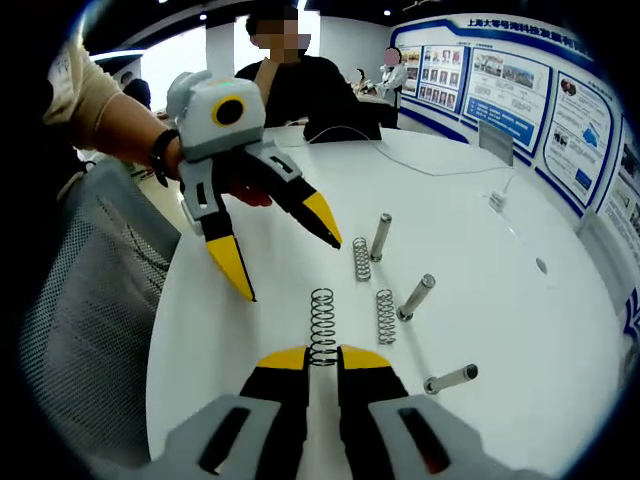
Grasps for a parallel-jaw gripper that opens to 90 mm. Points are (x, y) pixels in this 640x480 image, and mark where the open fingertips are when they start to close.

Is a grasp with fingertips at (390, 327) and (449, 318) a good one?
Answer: No

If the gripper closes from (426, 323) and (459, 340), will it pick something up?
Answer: No

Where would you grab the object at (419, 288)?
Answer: [[400, 288], [430, 310]]

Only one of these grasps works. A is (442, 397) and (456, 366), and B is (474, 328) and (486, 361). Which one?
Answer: A

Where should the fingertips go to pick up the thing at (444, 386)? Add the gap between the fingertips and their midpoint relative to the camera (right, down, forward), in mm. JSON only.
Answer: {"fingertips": [[444, 361], [453, 399]], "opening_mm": 34, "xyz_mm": [94, 101, 115]}

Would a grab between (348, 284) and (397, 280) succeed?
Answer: No

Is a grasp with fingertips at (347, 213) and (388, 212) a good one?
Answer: No

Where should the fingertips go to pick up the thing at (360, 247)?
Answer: [[368, 242], [392, 239]]

